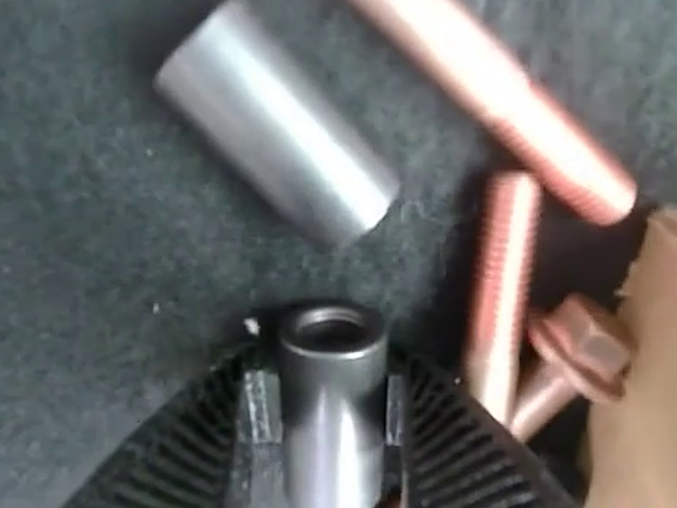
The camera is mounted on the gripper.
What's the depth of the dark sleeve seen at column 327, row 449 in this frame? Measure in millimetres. 117
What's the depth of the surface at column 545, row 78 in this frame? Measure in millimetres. 118
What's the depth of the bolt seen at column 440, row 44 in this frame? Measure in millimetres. 109
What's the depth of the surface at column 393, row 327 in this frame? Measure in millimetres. 136
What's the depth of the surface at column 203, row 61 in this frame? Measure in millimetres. 97
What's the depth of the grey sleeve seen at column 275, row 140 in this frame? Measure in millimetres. 103
